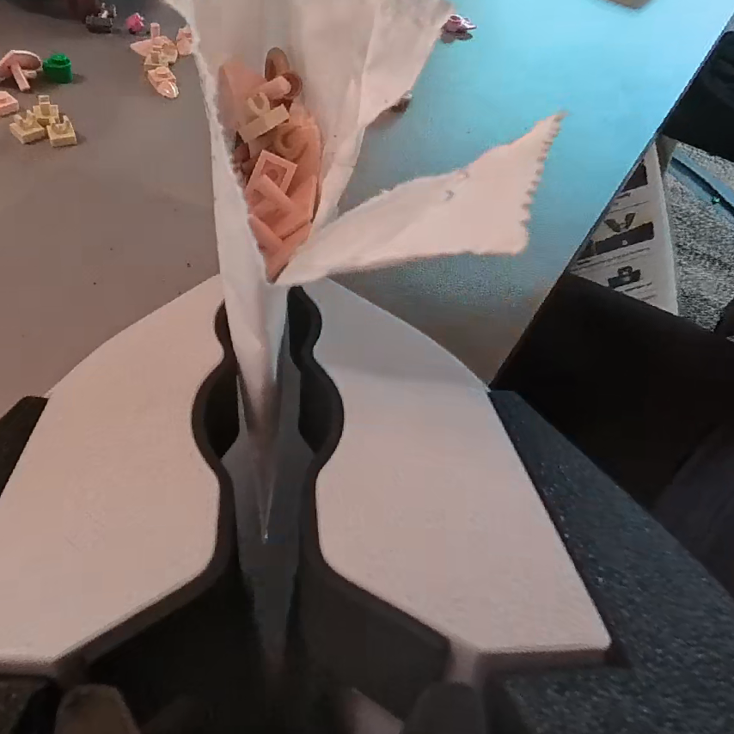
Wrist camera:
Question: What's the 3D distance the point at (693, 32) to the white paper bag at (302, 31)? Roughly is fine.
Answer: approximately 304 millimeters

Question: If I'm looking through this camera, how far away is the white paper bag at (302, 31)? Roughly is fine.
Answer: approximately 117 millimeters

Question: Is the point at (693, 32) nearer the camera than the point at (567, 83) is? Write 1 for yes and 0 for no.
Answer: 0

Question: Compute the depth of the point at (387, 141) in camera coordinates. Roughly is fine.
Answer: approximately 245 millimeters

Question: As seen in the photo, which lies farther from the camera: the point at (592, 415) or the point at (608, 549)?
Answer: the point at (592, 415)

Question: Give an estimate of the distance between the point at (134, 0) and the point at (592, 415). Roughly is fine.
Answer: approximately 284 millimeters

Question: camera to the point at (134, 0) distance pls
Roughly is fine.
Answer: approximately 279 millimeters

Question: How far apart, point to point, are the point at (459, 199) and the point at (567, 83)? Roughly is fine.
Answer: approximately 236 millimeters

